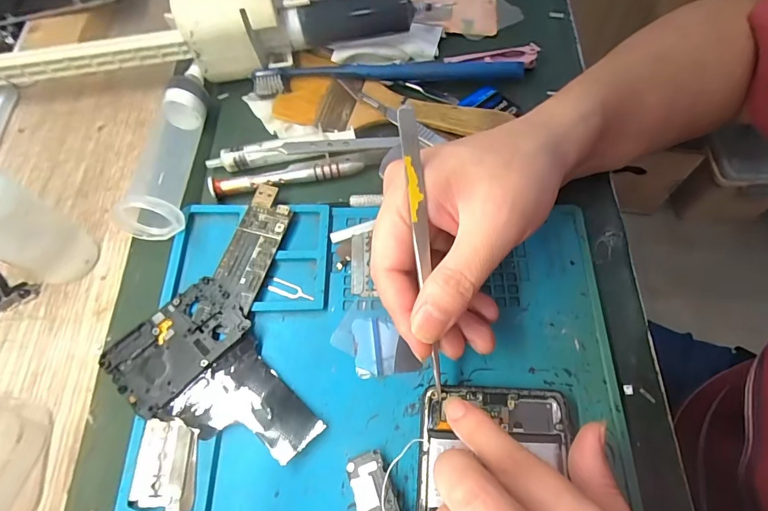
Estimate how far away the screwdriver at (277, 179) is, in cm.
25.3
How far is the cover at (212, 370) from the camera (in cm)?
20.6
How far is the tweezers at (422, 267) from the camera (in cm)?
18.6
